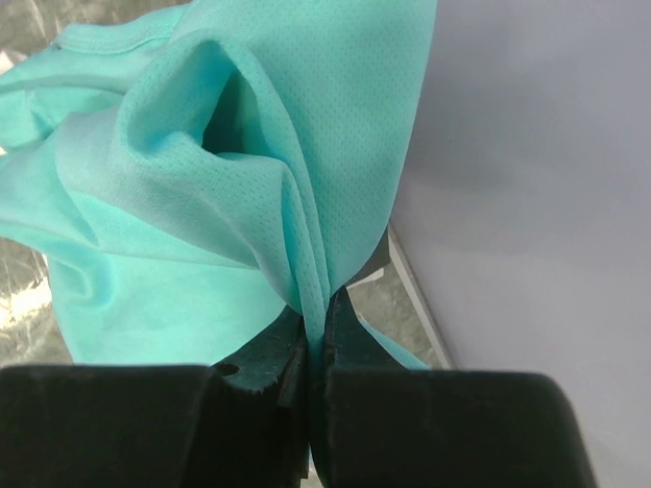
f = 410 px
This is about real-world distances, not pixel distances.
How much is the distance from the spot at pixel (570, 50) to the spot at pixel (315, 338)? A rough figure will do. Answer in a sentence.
Taking depth into account, the spot at pixel (570, 50) and the spot at pixel (315, 338) are 16 centimetres apart.

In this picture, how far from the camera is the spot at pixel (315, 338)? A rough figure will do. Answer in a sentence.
The spot at pixel (315, 338) is at a depth of 9 centimetres.

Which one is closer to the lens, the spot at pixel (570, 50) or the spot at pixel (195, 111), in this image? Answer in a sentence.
Out of the spot at pixel (570, 50) and the spot at pixel (195, 111), closest to the camera is the spot at pixel (195, 111).

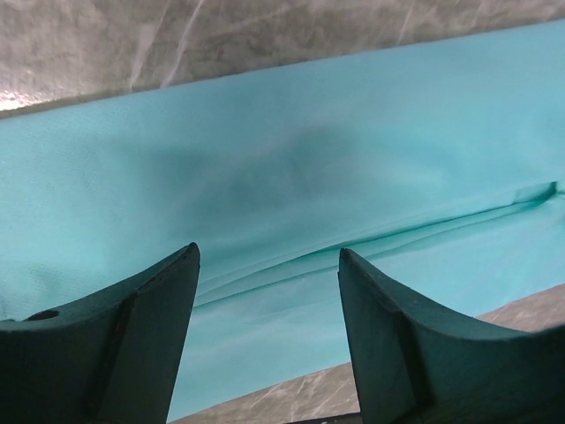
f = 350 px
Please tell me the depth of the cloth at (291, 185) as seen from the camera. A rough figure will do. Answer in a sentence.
The camera depth at the cloth at (291, 185) is 19 centimetres.

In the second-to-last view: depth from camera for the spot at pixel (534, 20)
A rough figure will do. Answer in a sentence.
The distance between the lens and the spot at pixel (534, 20) is 17 centimetres.

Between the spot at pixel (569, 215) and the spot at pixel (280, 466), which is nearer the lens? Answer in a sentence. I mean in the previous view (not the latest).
Between the spot at pixel (280, 466) and the spot at pixel (569, 215), the one closer to the camera is the spot at pixel (280, 466).

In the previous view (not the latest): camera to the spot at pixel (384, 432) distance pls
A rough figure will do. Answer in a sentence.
The camera sees the spot at pixel (384, 432) at a depth of 3 centimetres.

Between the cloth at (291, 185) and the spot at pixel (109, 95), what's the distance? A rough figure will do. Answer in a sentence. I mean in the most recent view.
As the crow flies, the cloth at (291, 185) to the spot at pixel (109, 95) is 10 centimetres.

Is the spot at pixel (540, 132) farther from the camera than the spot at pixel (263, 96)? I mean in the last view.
Yes

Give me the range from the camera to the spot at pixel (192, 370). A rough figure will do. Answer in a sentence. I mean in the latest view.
The distance from the camera to the spot at pixel (192, 370) comes out to 24 centimetres.

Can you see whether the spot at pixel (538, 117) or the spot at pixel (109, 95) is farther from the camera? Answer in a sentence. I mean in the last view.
Between the spot at pixel (538, 117) and the spot at pixel (109, 95), the object deeper in the scene is the spot at pixel (538, 117).

